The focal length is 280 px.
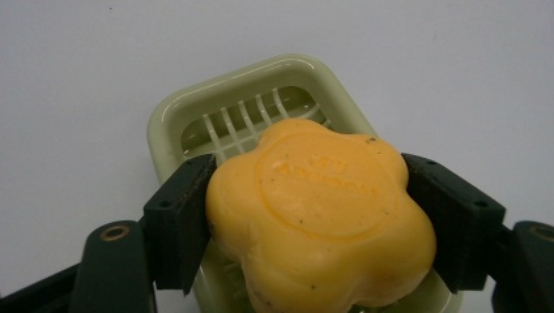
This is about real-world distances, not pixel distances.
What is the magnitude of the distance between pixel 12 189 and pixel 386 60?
0.21m

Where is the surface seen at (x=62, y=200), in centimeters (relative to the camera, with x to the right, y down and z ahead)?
(-10.5, 2.1, 13.7)

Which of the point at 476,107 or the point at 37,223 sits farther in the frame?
the point at 476,107

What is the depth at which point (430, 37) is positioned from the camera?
0.18 m

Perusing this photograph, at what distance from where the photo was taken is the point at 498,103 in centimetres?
15.8

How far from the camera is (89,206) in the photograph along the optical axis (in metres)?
0.14

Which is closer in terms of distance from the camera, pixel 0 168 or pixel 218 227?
pixel 218 227

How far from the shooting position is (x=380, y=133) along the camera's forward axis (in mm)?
151

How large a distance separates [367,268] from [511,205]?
0.12m

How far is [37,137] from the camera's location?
151 mm

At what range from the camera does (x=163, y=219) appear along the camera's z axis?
66 mm

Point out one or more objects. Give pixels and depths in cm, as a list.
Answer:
- pale green slatted soap dish (196, 111): 12.6 cm
- orange flower-shaped soap bar (323, 215): 6.6 cm

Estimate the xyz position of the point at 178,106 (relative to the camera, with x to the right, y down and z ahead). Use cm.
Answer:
(-4.2, -2.2, 12.1)

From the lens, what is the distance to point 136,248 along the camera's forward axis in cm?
6.0

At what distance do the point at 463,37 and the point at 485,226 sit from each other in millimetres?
162

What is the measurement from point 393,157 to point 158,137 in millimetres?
89

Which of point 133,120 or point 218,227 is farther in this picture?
point 133,120

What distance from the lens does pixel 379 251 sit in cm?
6.5
